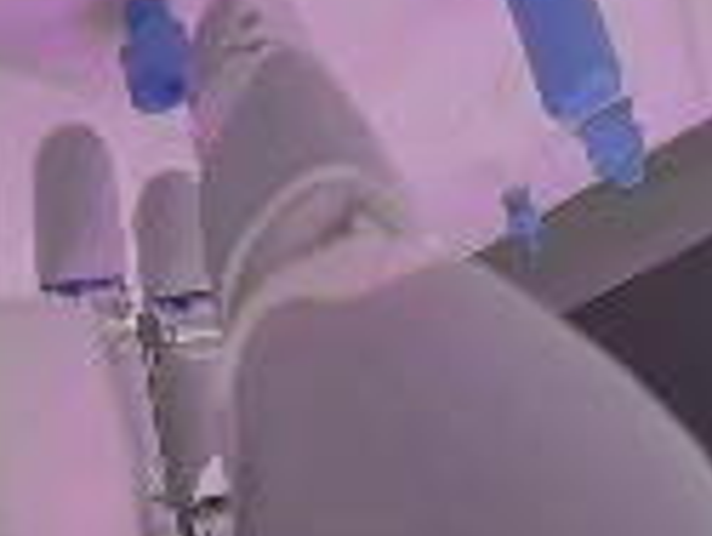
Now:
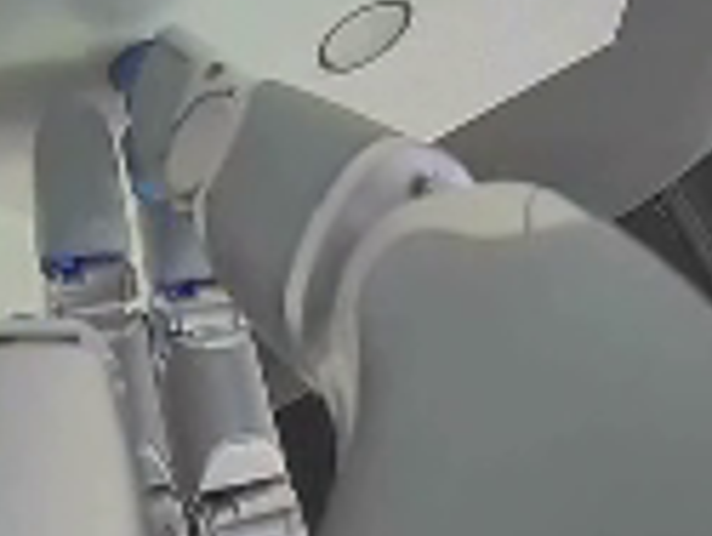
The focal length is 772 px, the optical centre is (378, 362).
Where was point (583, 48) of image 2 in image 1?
out of view
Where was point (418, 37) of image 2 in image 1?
out of view
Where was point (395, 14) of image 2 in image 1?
out of view
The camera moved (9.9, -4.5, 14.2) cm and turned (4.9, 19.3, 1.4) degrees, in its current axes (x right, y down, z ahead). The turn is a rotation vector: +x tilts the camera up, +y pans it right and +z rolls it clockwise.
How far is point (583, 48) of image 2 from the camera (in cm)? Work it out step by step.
In image 1: out of view, so can't triangulate
Depth by eye ≈ 25.1 cm
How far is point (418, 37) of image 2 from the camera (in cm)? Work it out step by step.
In image 1: out of view, so can't triangulate
Depth by eye ≈ 18.0 cm
